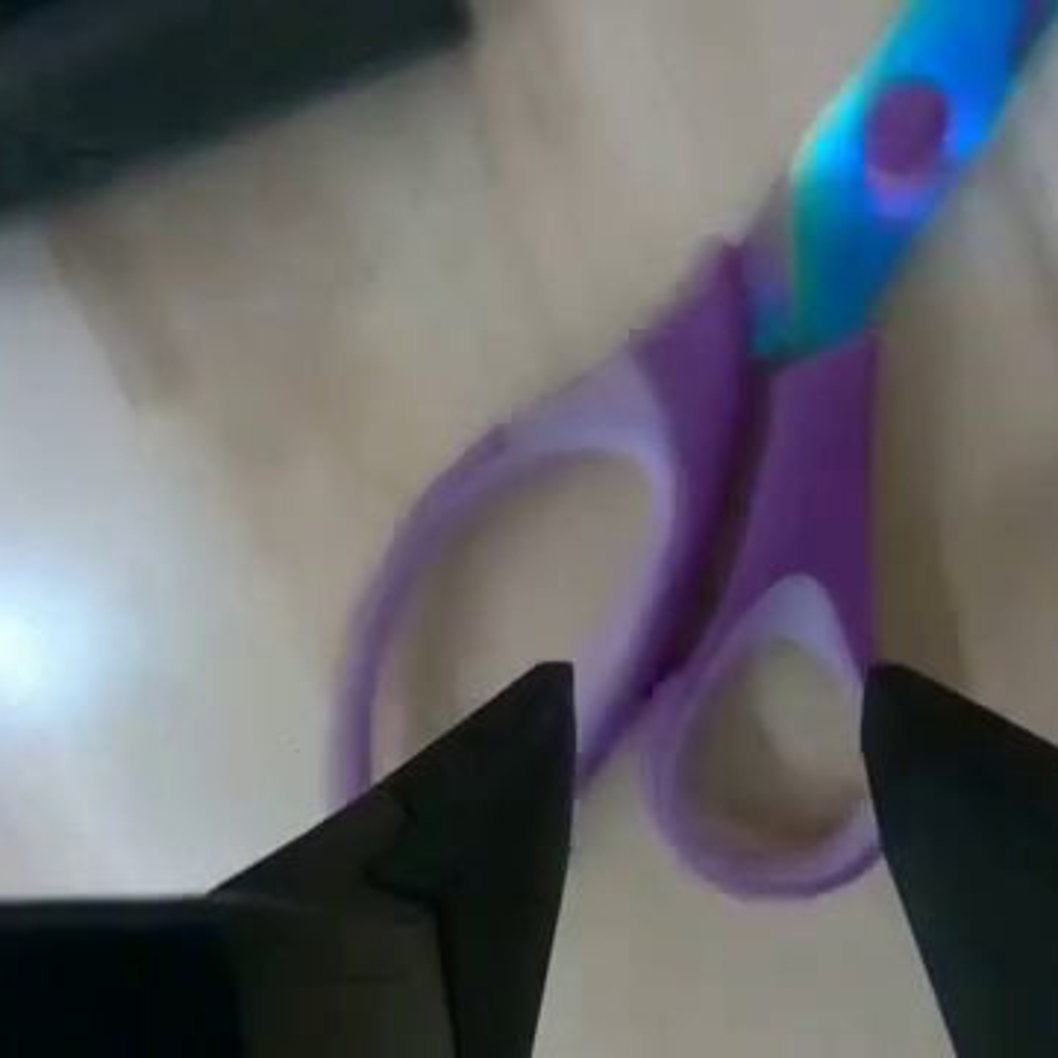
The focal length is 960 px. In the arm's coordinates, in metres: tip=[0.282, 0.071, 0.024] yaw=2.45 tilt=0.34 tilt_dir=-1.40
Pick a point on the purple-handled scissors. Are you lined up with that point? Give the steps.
Purple-handled scissors: at (689, 615)
Spot straight below the gripper: (752, 661)
Gap right in the image ≈ -0.009 m
Gap up in the image ≈ 0.007 m
Image right, in the arm's axes = (cos(yaw), sin(yaw)) = (cos(2.45), sin(2.45)) = (-0.770, 0.638)
Image up, in the arm's axes = (-sin(yaw), cos(yaw)) = (-0.638, -0.770)
Move = gap right × image right + gap up × image up = -0.009 × (-0.770, 0.638) + 0.007 × (-0.638, -0.770) = (0.002, -0.011) m
Target = tip + move = (0.282, 0.071) + (0.002, -0.011) = (0.284, 0.060) m
Distance to move = √(0.002² + (-0.011)²) = 0.011 m
Lined up (within 0.02 m)? 0.011 < 0.02, so yes
